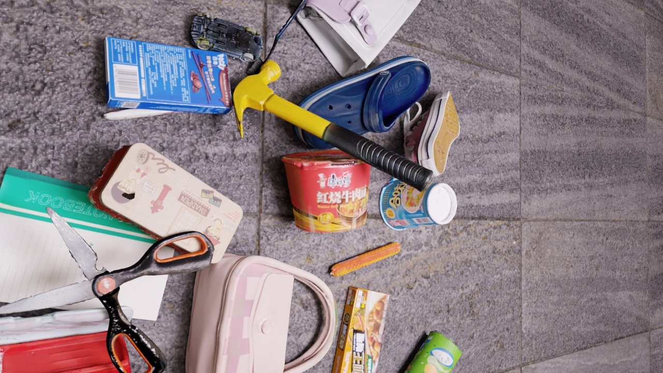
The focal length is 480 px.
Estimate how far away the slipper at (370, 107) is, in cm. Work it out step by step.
Edge pixels: (295, 133), (430, 79)
Real size across the view: about 23.0 cm
Apparent size = sqrt((430 - 295)^2 + (133 - 79)^2) = 145 px
Depth = focal length * real size / apparent size = 480 * 23.0 / 145 = 76.1 cm
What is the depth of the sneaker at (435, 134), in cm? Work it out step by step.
Edge pixels: (438, 94), (437, 175)
Real size across the view: about 15.0 cm
Apparent size = sqrt((438 - 437)^2 + (175 - 94)^2) = 81 px
Depth = focal length * real size / apparent size = 480 * 15.0 / 81 = 88.9 cm
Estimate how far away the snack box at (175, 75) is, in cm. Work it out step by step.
Edge pixels: (106, 72), (229, 81)
Real size across the view: about 16.4 cm
Apparent size = sqrt((229 - 106)^2 + (81 - 72)^2) = 123 px
Depth = focal length * real size / apparent size = 480 * 16.4 / 123 = 64.0 cm
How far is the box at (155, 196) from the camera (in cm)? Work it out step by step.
Edge pixels: (104, 167), (233, 236)
Real size across the view: about 18.4 cm
Apparent size = sqrt((233 - 104)^2 + (236 - 167)^2) = 146 px
Depth = focal length * real size / apparent size = 480 * 18.4 / 146 = 60.5 cm
